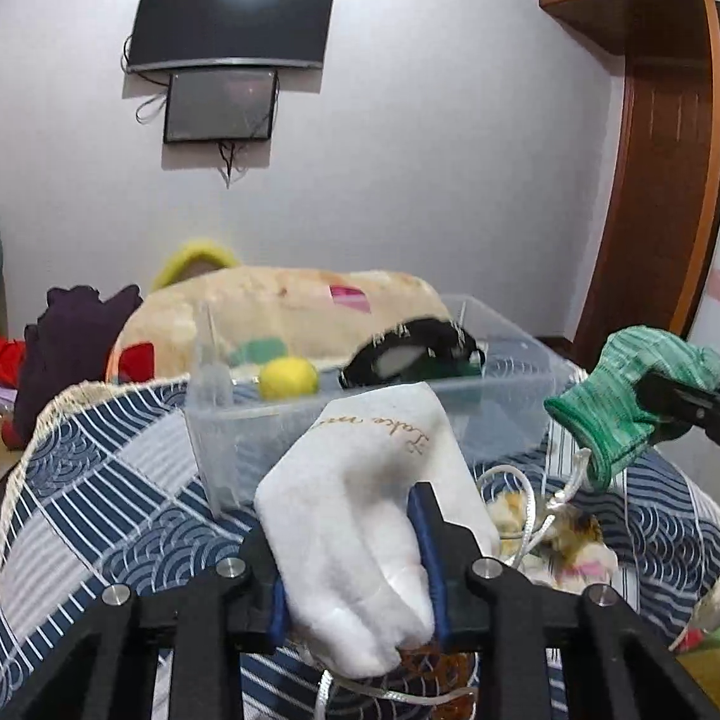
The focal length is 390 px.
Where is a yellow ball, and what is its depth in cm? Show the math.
Position in the image: (288, 378)
Edges: (258, 380), (319, 375)
Size in pixels = sqrt((319 - 258)**2 + (380 - 375)**2) = 61 px
Physical size ~ 4.7 cm
Depth = focal length * physical size / size in pixels = 390 * 4.7 / 61 = 30.0 cm
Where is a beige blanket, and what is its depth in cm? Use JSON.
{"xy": [285, 311], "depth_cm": 69.3}
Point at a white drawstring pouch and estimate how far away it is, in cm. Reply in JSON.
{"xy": [360, 495], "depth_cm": 9.6}
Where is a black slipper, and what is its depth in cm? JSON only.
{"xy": [411, 355], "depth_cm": 28.2}
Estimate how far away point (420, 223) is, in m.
1.59
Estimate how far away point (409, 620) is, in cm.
7.8
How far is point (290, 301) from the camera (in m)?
0.72
